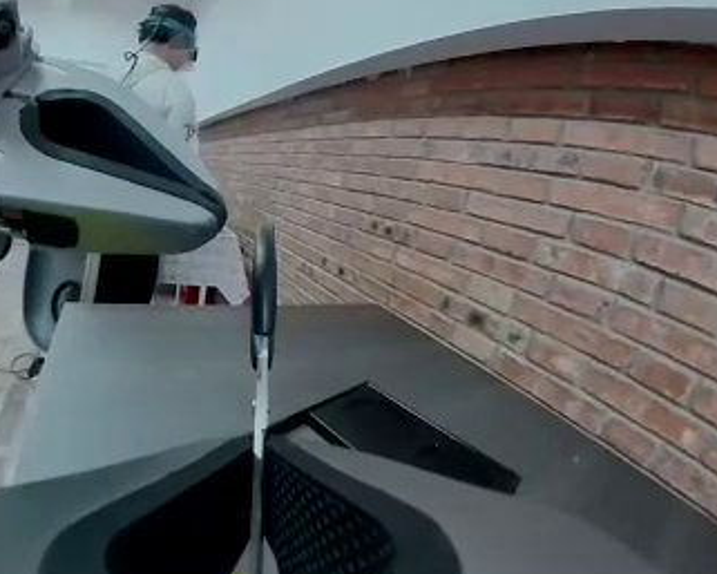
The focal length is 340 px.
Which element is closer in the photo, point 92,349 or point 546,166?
point 92,349

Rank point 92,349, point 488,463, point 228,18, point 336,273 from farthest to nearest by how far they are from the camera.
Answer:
point 228,18 → point 336,273 → point 92,349 → point 488,463

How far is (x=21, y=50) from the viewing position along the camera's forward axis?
7.3 cm

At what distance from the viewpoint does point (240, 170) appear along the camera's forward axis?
1.978 meters

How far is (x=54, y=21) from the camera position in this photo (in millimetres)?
2201

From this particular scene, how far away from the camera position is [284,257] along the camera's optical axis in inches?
58.50

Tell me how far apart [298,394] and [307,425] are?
6.18 inches

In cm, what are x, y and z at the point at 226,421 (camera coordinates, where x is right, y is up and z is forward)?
(-15.7, -17.0, 38.5)

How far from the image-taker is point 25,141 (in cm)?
7.4

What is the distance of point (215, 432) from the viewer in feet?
1.176

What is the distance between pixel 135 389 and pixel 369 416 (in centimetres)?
30.1

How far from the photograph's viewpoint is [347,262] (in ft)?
3.744

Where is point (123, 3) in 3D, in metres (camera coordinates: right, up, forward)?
(-2.504, 3.381, 2.585)

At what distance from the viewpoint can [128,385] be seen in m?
0.374

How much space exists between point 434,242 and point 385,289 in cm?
20.8

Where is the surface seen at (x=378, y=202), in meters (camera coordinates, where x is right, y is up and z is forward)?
(0.066, 0.257, 1.037)

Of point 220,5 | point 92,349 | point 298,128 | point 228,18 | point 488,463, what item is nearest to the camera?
point 488,463

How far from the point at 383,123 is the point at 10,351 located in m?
2.037

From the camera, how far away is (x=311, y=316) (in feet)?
2.602

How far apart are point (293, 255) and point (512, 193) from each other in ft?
3.036

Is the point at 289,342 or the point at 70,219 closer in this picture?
the point at 70,219

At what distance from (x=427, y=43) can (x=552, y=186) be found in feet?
1.385

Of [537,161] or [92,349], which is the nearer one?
[92,349]
